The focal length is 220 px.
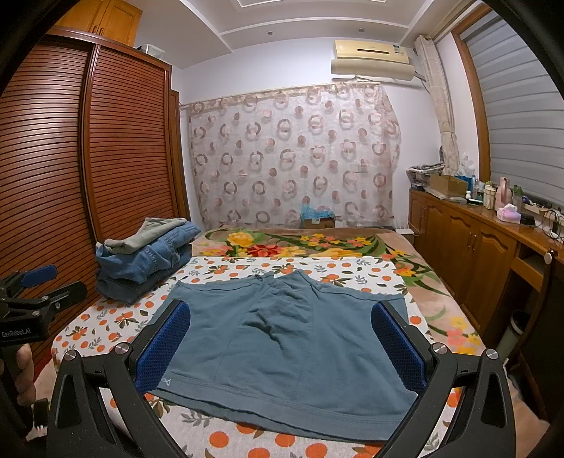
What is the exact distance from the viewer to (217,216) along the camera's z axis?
2517mm

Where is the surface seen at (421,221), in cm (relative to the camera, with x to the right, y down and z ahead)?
(136.3, -21.1, 181.6)

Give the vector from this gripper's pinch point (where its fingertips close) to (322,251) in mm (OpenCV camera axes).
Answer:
(233, 12, 1081)

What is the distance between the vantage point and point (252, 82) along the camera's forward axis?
6.407 ft

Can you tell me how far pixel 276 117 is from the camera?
2.044 m

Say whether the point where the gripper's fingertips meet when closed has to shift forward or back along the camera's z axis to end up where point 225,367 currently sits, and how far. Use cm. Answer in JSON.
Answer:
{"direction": "forward", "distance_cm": 9.5}

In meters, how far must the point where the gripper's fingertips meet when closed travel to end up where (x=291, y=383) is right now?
0.132

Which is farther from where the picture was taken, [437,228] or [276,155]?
[276,155]

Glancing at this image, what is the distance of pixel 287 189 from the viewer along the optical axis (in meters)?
2.259

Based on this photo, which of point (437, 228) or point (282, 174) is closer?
point (437, 228)

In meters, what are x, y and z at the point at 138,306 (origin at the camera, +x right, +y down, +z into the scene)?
(-0.272, 0.123, 0.352)

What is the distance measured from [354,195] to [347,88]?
1.150m

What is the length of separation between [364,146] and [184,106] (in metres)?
2.121

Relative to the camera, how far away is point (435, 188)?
60.35 inches

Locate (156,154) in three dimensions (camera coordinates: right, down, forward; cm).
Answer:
(-81.7, -58.7, 122.2)

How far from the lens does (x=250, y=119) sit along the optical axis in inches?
82.35

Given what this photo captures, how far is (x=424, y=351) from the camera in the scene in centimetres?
6.4

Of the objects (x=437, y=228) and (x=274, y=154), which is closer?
(x=437, y=228)

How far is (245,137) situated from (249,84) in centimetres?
64.6

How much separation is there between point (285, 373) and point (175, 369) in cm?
13.5

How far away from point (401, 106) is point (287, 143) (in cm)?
132.6

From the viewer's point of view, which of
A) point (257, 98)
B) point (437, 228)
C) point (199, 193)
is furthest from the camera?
point (199, 193)

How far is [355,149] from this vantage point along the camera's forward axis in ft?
6.549

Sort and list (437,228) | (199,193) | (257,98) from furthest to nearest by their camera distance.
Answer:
1. (199,193)
2. (257,98)
3. (437,228)

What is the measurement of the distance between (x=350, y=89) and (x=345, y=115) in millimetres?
318

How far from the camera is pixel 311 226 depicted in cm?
202.7

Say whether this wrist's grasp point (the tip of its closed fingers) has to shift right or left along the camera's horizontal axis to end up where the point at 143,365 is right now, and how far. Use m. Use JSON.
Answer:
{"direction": "left", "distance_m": 0.052}
